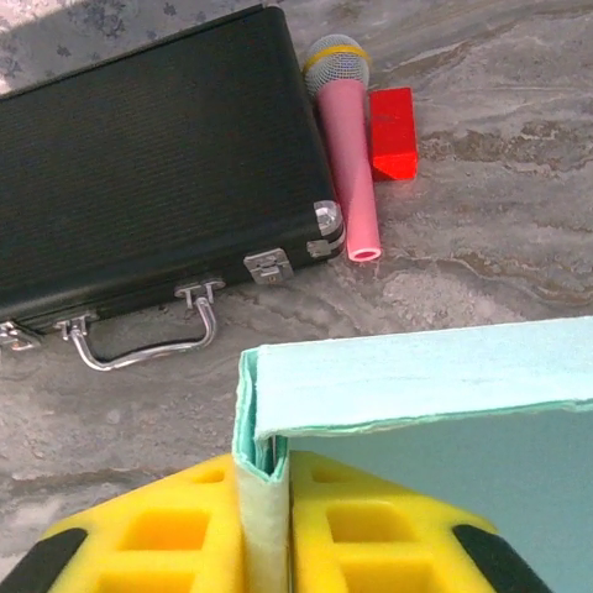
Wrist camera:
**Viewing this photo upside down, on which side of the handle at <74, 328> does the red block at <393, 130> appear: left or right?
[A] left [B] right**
A

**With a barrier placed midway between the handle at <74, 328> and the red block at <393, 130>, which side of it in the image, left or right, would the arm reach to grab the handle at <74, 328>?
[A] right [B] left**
B

